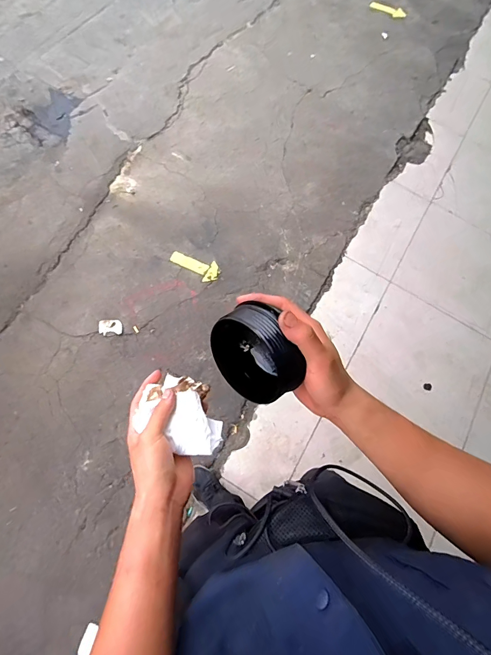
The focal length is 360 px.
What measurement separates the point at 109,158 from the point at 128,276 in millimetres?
818

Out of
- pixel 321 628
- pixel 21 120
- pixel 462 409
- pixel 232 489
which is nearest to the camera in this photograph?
pixel 321 628

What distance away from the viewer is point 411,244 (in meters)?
1.926

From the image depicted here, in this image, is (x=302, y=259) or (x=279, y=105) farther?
(x=279, y=105)

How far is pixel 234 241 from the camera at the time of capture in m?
1.911

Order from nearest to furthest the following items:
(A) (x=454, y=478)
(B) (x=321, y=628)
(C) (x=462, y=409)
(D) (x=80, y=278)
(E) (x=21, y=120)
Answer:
(B) (x=321, y=628)
(A) (x=454, y=478)
(C) (x=462, y=409)
(D) (x=80, y=278)
(E) (x=21, y=120)

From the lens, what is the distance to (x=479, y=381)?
1.723 meters

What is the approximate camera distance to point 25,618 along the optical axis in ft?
4.214

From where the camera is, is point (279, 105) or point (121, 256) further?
point (279, 105)

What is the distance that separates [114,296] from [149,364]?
423mm

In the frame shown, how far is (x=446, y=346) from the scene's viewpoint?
1774mm

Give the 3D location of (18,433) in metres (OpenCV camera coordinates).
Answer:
(-0.975, 0.454, 1.562)

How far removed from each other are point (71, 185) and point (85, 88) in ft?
2.528

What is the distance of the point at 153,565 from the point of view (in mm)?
384

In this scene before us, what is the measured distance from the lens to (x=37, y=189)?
6.713ft

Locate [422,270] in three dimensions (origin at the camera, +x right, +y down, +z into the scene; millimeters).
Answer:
(925, -301, 1898)

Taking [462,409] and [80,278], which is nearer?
[462,409]

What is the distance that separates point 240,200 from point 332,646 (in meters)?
1.990

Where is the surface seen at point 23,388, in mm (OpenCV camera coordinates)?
(-1004, 273, 1641)

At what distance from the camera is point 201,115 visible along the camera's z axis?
226.3cm

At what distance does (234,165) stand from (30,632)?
89.59 inches

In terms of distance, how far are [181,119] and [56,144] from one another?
76.0cm

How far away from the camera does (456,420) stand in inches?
63.79
